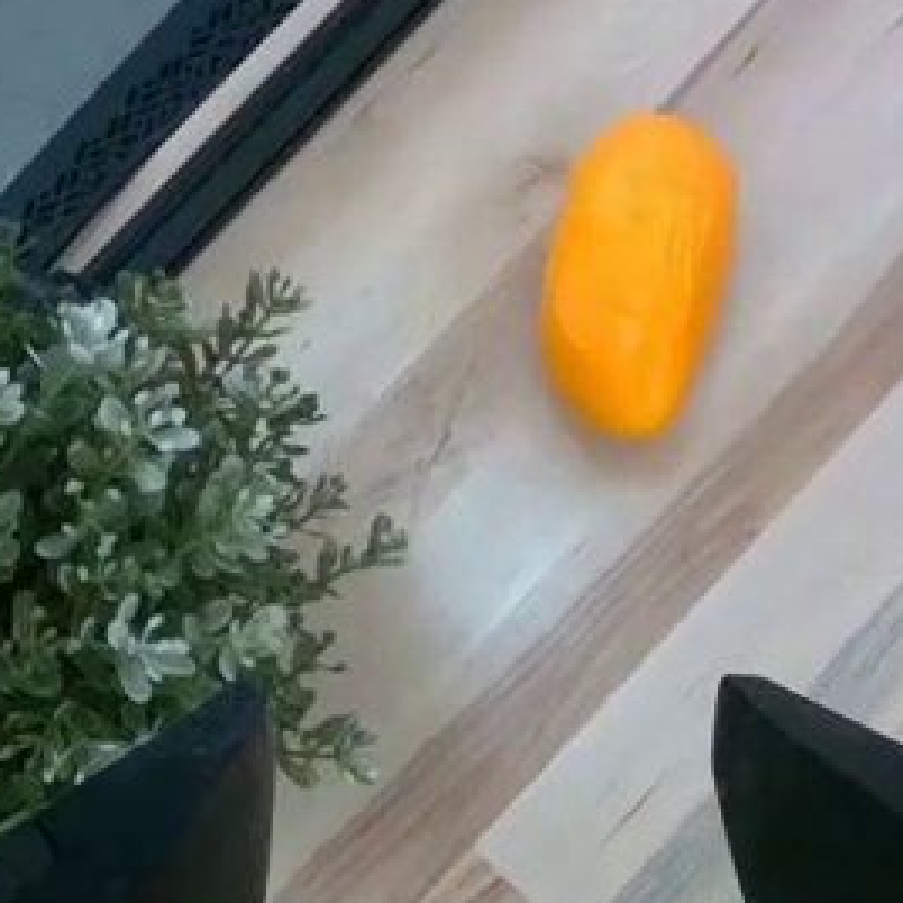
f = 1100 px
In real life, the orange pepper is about 0.108 m long.
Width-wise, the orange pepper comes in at 0.056 m.
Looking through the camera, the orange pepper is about 0.343 m away.
